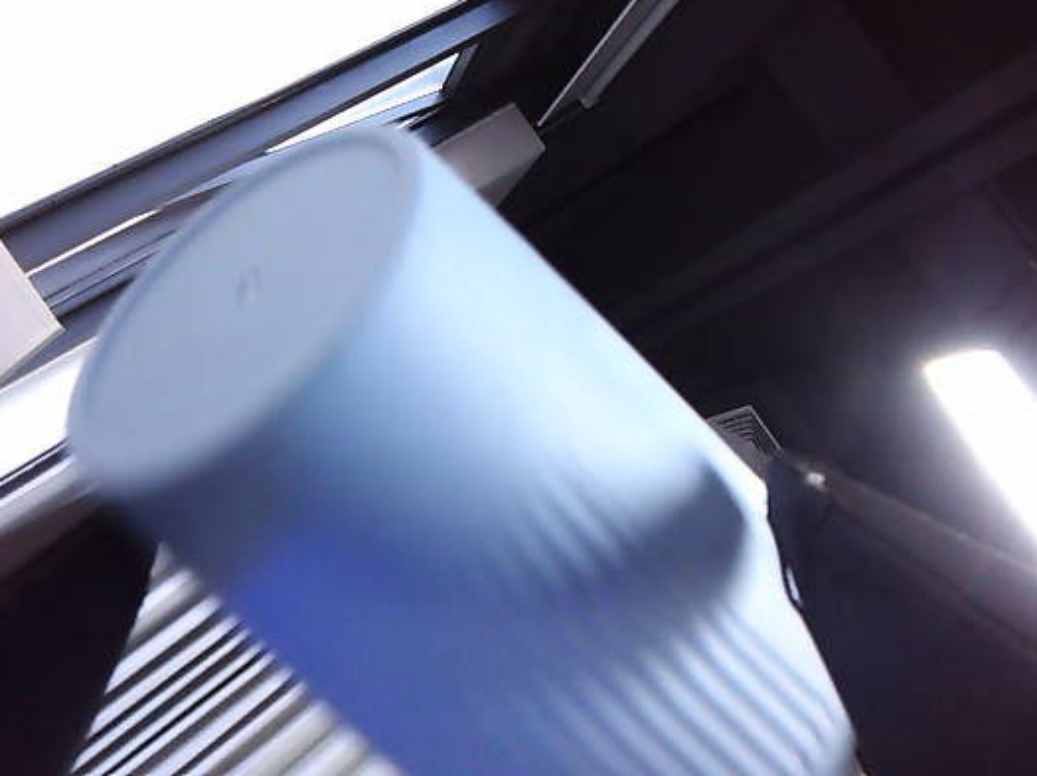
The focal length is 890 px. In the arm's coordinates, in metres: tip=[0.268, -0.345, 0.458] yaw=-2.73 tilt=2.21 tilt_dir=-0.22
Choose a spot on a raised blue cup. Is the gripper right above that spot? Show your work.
Raised blue cup: pixel (411, 463)
Going straight down, the gripper lands at: (281, 638)
Error right in the image ≈ 0.006 m
Error up in the image ≈ -0.028 m, after correcting for the viewing angle (in raw pixels, the point is above the landing spot)
Image right, in the arm's axes = (cos(yaw), sin(yaw)) = (cos(-2.73), sin(-2.73)) = (-0.916, -0.400)
Image up, in the arm's axes = (-sin(yaw), cos(yaw)) = (0.400, -0.916)
Move = error right × image right + error up × image up = 0.006 × (-0.916, -0.400) + (-0.028) × (0.400, -0.916) = (-0.017, 0.023) m
New position = tip + move = (0.268, -0.345) + (-0.017, 0.023) = (0.251, -0.322) m
Length of the move = √((-0.017)² + 0.023²) = 0.029 m
Lined up (within 0.02 m)? 0.029 ≥ 0.02, so no
